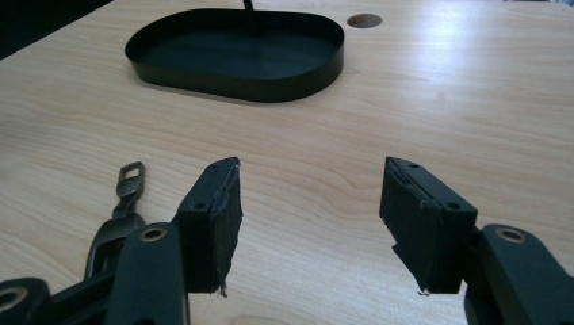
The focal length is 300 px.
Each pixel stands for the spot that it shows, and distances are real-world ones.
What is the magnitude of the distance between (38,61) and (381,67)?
52.2cm

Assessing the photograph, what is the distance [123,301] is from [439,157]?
249mm

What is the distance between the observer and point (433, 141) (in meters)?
0.255

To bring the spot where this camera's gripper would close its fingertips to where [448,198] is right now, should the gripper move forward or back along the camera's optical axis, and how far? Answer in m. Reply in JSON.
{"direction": "back", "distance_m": 0.039}

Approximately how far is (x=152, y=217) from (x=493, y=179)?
0.269 meters

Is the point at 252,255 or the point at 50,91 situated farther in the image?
the point at 50,91

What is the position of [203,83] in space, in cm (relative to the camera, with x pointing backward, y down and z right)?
(-33.4, -9.0, -9.4)

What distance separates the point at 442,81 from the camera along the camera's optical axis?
1.009 ft

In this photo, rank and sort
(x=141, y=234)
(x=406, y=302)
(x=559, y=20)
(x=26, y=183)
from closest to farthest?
(x=141, y=234), (x=406, y=302), (x=26, y=183), (x=559, y=20)

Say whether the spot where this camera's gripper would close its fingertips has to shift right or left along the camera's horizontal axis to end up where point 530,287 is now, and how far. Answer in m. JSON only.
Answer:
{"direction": "right", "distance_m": 0.035}

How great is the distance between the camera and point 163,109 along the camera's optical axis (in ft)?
1.099

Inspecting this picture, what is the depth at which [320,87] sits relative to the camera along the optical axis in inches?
12.45

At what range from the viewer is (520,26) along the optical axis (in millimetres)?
361

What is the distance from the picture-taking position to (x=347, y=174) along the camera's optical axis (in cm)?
24.3

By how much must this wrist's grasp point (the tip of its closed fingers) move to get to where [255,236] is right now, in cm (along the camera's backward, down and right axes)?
(-10.3, 4.8, -3.2)

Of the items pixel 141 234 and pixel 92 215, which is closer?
pixel 141 234

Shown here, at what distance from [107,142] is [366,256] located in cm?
27.8

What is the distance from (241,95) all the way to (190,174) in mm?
110

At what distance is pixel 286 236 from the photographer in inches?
8.36

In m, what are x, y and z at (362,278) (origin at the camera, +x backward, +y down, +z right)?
(-0.187, 0.074, 0.048)

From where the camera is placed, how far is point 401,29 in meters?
0.391

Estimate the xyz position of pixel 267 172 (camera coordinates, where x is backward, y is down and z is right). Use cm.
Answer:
(-25.3, 0.9, -1.6)

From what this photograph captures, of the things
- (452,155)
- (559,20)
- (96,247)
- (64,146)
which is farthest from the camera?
(559,20)

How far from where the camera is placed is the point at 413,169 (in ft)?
0.293

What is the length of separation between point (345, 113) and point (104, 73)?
344 millimetres

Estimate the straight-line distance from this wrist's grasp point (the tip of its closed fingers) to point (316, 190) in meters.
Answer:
0.125
